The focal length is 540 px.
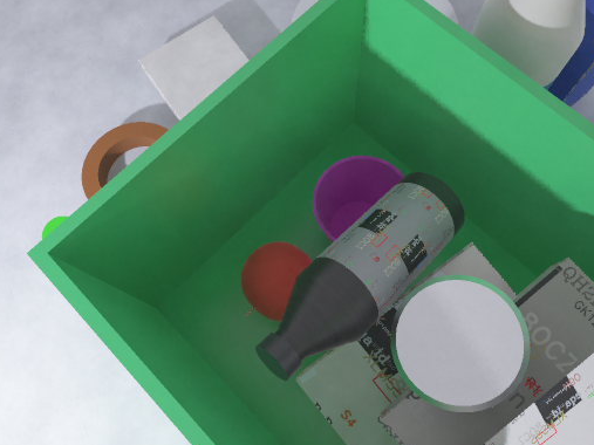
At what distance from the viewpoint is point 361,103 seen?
53.3 centimetres

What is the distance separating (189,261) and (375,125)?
0.754 ft

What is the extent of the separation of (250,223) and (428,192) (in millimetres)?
212

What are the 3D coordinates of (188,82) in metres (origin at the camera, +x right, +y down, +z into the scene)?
(-0.117, -0.150, 0.576)

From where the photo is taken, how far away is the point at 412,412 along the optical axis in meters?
0.364

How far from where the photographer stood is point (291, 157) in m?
0.516

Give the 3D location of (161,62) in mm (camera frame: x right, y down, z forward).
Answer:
(-148, -174, 586)

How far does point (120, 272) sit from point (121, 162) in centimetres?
20.6

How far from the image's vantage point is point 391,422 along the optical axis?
36.5 centimetres

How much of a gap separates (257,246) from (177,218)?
0.135 metres

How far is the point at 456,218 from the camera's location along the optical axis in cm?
40.6

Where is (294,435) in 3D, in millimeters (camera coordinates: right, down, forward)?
(-2, 193, 488)

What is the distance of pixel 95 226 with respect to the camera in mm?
343

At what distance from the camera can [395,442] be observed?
43.0 centimetres

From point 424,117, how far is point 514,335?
0.210 metres

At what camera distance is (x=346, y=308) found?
350 mm

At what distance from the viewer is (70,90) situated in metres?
0.615

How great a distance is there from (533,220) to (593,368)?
0.189 meters
